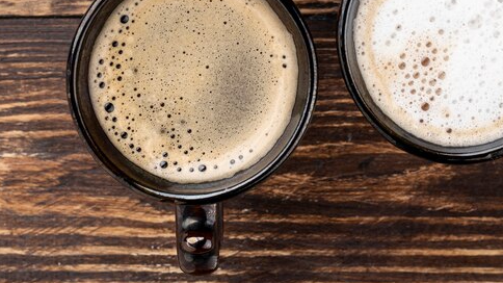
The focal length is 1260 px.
> Depth estimate for the mug with white foam near (469,27), please.
Options: 81.1 centimeters | 45.7 centimeters
45.7 centimeters
